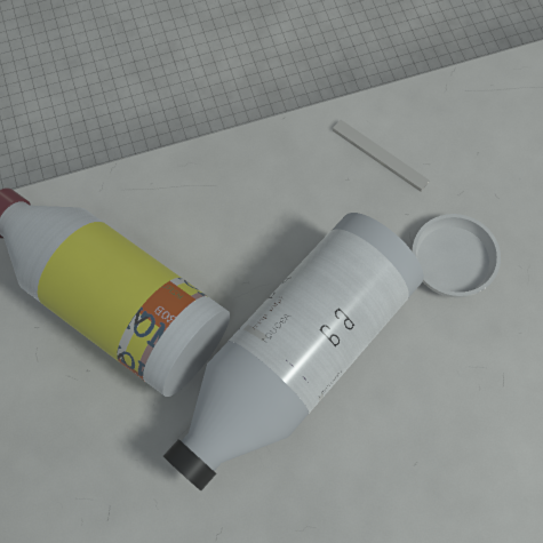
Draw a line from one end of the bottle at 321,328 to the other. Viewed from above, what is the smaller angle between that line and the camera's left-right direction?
49 deg.
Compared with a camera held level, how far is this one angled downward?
69 deg.
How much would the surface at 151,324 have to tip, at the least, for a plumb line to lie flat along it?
79 deg.
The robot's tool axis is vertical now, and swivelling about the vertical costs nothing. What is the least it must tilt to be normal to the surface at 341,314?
22 deg.
